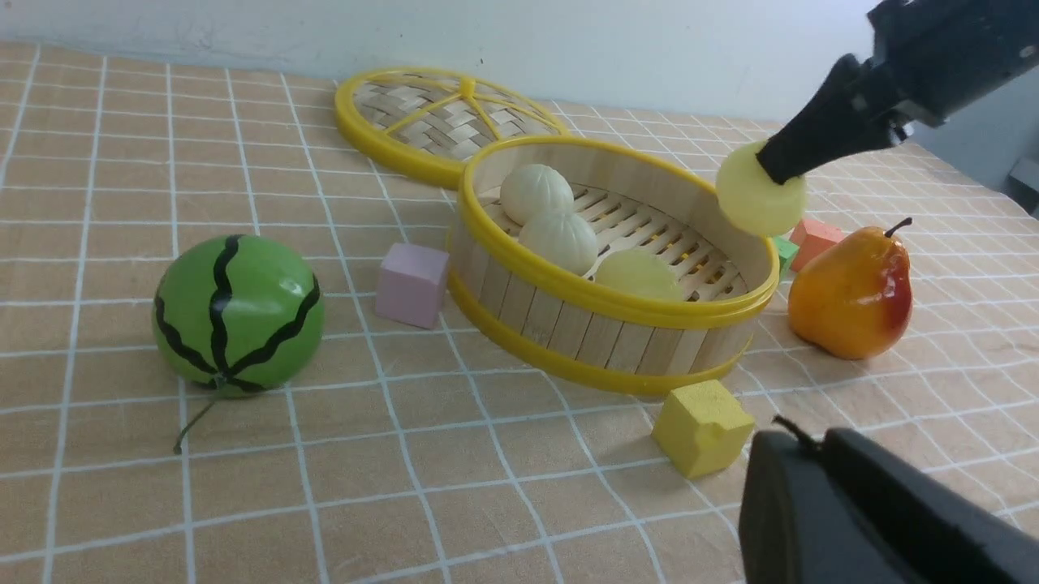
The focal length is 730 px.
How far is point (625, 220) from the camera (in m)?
0.567
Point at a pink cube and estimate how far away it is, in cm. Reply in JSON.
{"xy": [412, 270], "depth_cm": 42.2}
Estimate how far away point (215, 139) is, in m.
0.560
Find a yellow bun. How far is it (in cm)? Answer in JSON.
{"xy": [763, 205], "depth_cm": 45.0}
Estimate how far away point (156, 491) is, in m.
0.307
